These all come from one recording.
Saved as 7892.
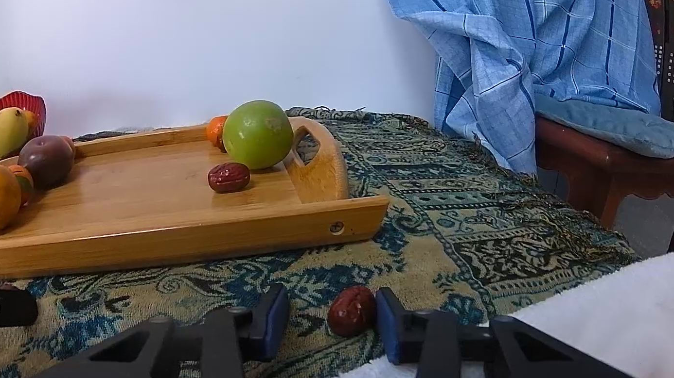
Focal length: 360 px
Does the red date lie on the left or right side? left
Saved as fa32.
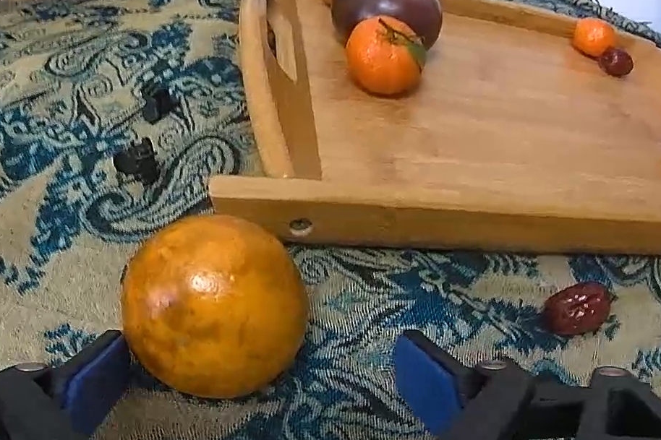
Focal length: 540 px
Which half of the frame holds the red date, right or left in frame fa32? right
